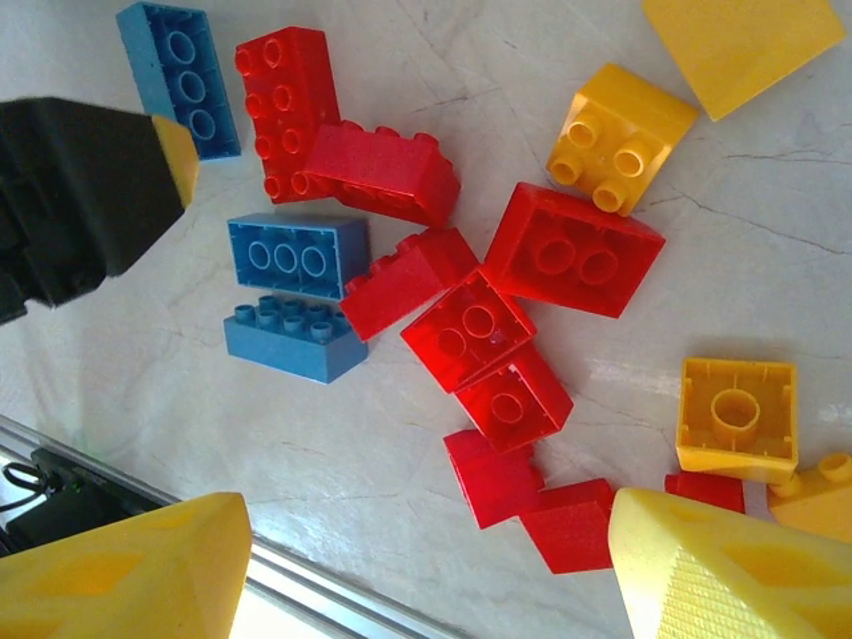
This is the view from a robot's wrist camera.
Between saying the yellow lego seen at (x=626, y=125) is on the photo's right and saying it is on the photo's left, which is the mistake, the first or the second? Format: JSON -> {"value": "the second"}
If the image is revealed gradually from the bottom up, which of the red lego seen at (x=561, y=252) or the yellow lego seen at (x=626, y=125) appears first? Format: JSON -> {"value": "the red lego"}
Relative to the red lego seen at (x=561, y=252), which way, right or left in the camera view, is the gripper's sideways misalignment? Format: JSON -> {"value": "left"}
